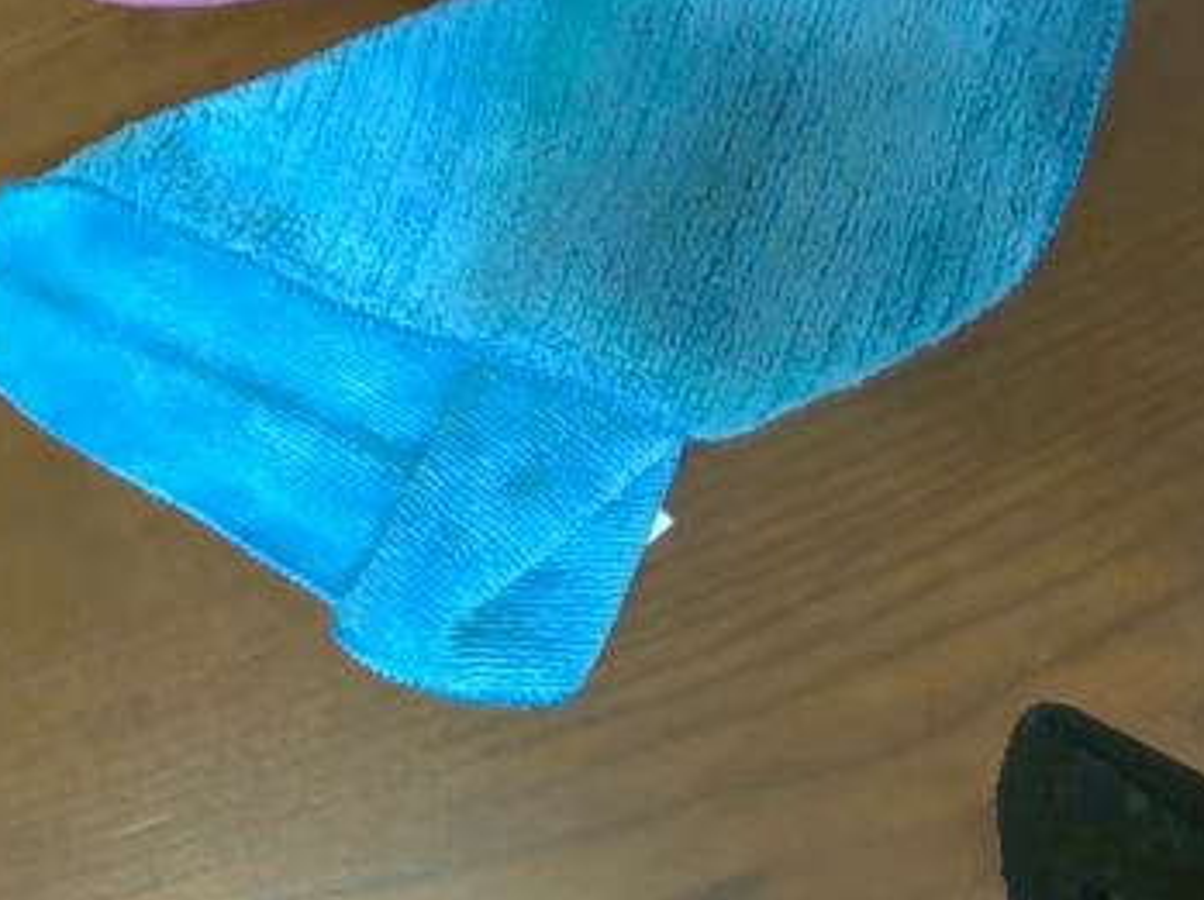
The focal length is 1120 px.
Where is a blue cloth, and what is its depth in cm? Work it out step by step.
Pixel: (388, 305)
Edges: (164, 496), (1109, 67)
Size in pixels = sqrt((1109 - 164)^2 + (496 - 67)^2) = 1038 px
Physical size ≈ 24.1 cm
Depth = focal length * physical size / size in pixels = 1120 * 24.1 / 1038 = 26.0 cm
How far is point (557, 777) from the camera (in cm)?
25.4
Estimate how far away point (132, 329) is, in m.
0.288
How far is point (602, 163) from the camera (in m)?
0.260
